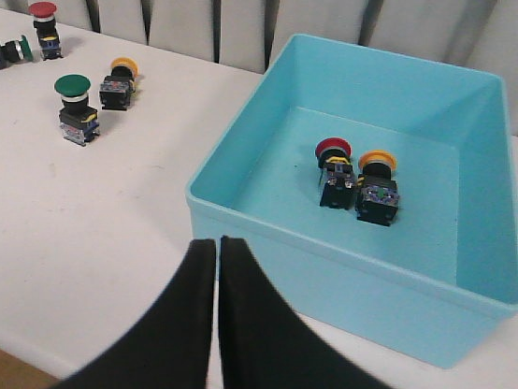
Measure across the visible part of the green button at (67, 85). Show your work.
True span: about 3.8 cm
Opposite edges: (54, 85), (90, 85)
Span in pixels = 90 - 54 = 36 px
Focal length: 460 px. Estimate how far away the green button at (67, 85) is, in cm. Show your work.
Depth = focal length * true span / span in pixels = 460 * 3.8 / 36 = 48.6 cm
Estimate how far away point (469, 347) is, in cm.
32.9
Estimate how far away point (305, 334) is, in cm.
7.3
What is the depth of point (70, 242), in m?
0.44
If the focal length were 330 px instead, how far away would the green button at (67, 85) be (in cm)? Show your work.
Depth = focal length * true span / span in pixels = 330 * 3.8 / 36 = 34.8 cm
